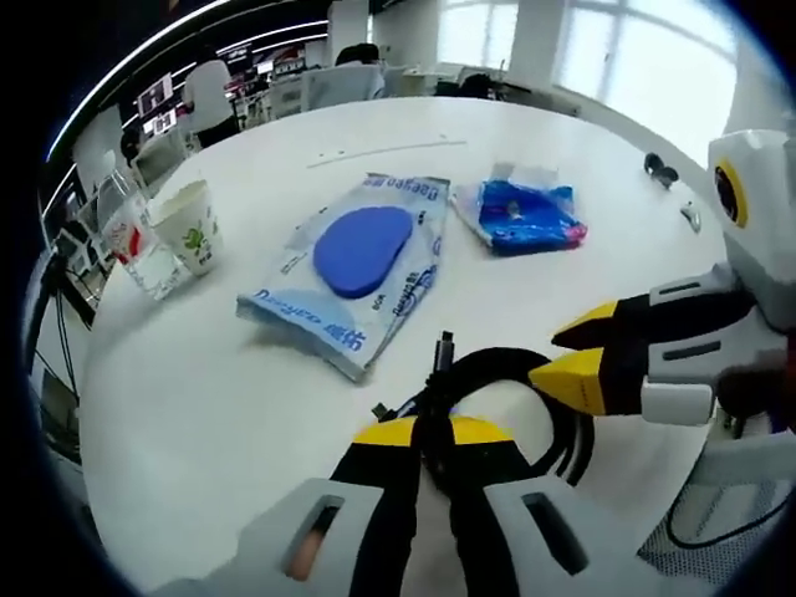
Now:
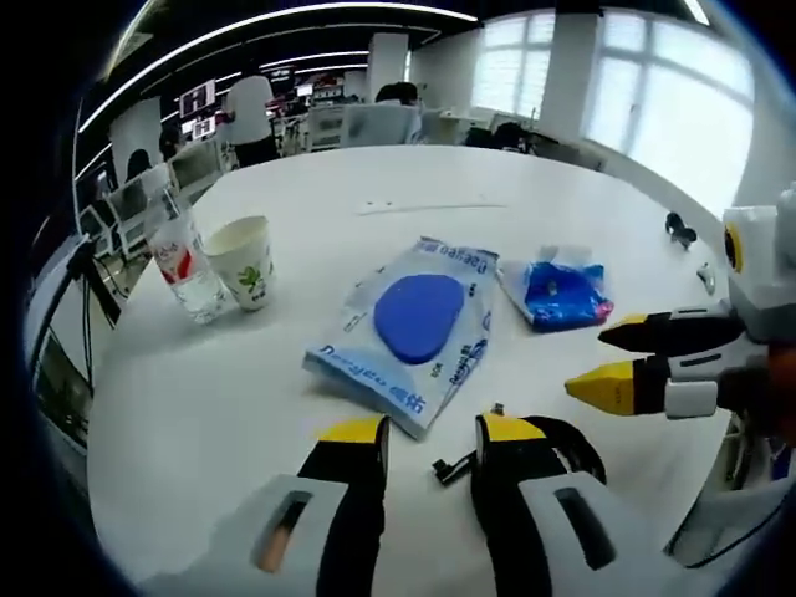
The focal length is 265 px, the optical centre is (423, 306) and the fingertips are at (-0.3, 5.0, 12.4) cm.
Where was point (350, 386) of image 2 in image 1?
[285, 329]
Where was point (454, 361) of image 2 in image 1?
[398, 290]
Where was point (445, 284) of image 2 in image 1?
[392, 214]
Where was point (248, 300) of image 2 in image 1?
[196, 264]
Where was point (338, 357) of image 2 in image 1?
[273, 300]
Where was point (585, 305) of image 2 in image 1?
[553, 227]
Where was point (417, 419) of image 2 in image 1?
[354, 358]
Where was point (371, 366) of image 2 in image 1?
[306, 305]
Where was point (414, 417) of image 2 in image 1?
[351, 355]
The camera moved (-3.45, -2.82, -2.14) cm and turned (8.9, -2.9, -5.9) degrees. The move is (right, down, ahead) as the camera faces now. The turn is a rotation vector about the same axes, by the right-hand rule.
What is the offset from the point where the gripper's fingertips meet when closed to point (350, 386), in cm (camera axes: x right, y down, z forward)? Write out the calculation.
Match in image 1: (285, 329)
Lens distortion: too large to triangulate
Depth ≈ 17.7 cm
Right of the camera ≈ -5.2 cm
Down from the camera ≈ 5.7 cm
From the fingertips = (right, down, depth) - fingertips = (-5.2, 5.7, 17.7) - (-0.3, 5.0, 12.4) = (-4.9, 0.7, 5.3) cm
Between the fingers? no
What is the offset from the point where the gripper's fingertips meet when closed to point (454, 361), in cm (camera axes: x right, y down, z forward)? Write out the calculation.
Match in image 1: (398, 290)
Lens distortion: small
Corrected for the turn = (398, 290) rotated by (-8.9, 2.9, 5.9) degrees = (411, 329)
Disparity in x = 411 - 454 = -43 px
Pixels from centre = 411 - 423 = -12 px
Depth = (focal length * move right - pixels from centre * move ahead) / disparity = (265 * (-3.45) - (-12) * (-2.14)) / (-43) = (-914.25 - 25.68) / (-43) = -939.93 / (-43) = 21.9 cm
Right of the camera = (x - centre x) * depth / focal length = (454 - 423) * 21.9 / 265 = 2.6 cm
Down from the camera = (y - centre y) * depth / focal length = (361 - 306) * 21.9 / 265 = 4.5 cm
From the fingertips = (right, down, depth) - fingertips = (2.6, 4.5, 21.9) - (-0.3, 5.0, 12.4) = (2.9, -0.5, 9.5) cm
Between the fingers? no
